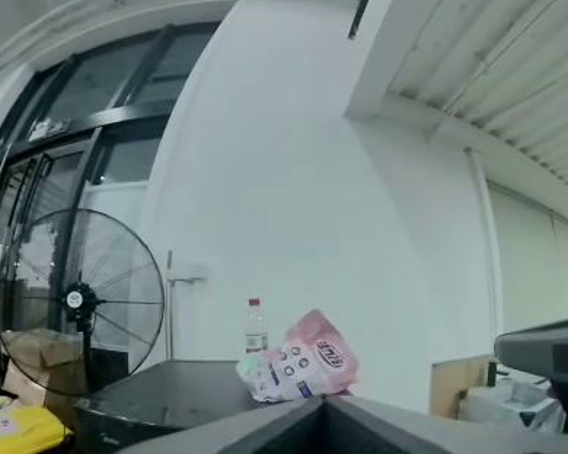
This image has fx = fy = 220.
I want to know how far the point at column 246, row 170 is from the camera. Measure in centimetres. 128.3 centimetres
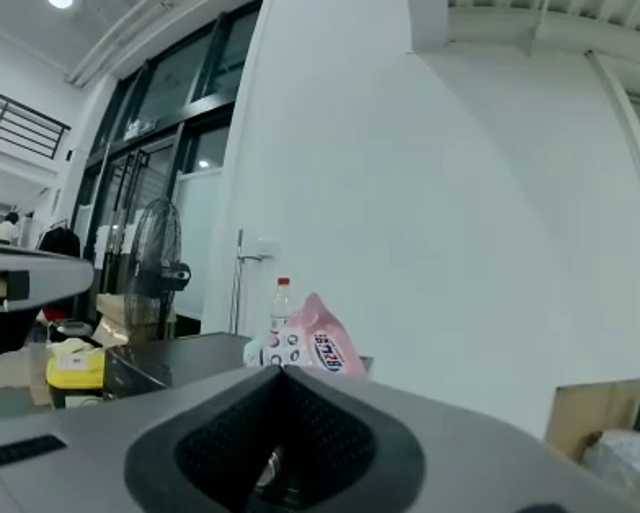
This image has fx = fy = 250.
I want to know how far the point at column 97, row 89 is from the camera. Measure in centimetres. 273.2 centimetres
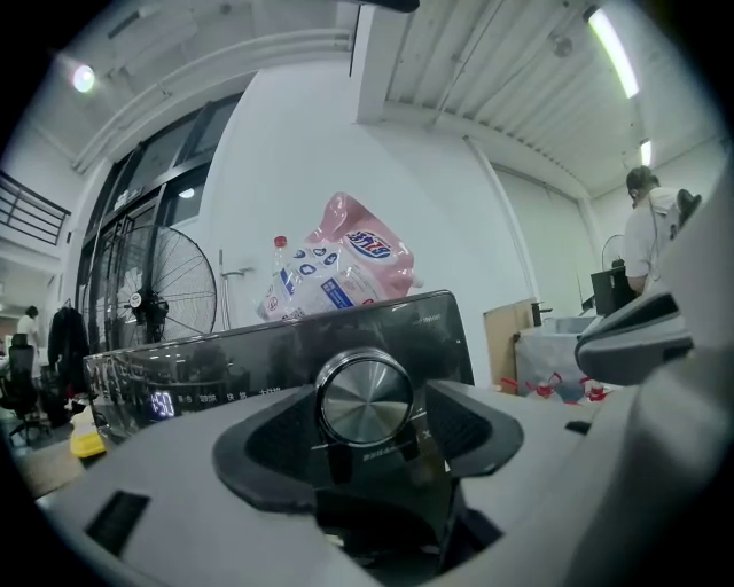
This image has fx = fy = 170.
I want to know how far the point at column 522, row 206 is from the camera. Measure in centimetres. 147.5 centimetres
